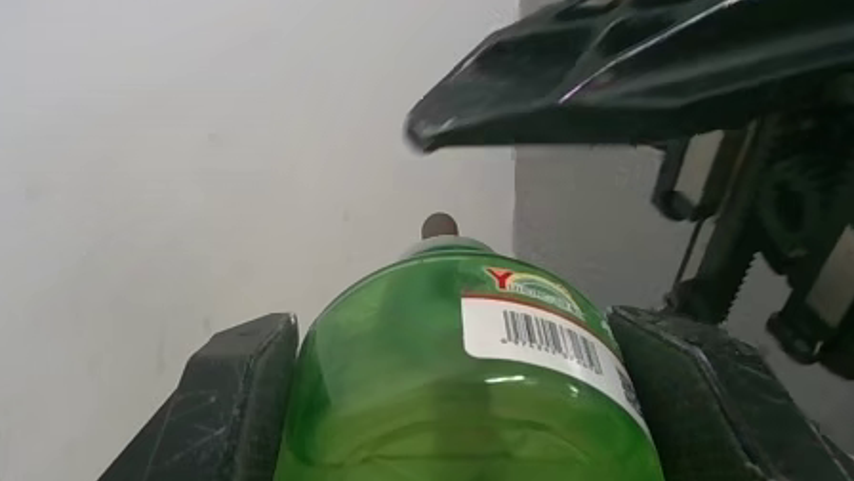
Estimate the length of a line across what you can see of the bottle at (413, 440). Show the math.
True size ≈ 3.9 cm
Edges: (283, 440), (652, 440)
Apparent size = 652 − 283 = 369 px
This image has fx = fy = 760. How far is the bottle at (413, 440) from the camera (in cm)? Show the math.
Depth = focal length × true size ÷ apparent size = 760 × 3.9 ÷ 369 = 8.0 cm
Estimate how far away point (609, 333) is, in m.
0.092
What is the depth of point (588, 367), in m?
0.076
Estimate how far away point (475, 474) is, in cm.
7.7
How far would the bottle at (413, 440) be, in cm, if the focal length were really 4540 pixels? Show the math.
Depth = focal length × true size ÷ apparent size = 4540 × 3.9 ÷ 369 = 48.0 cm
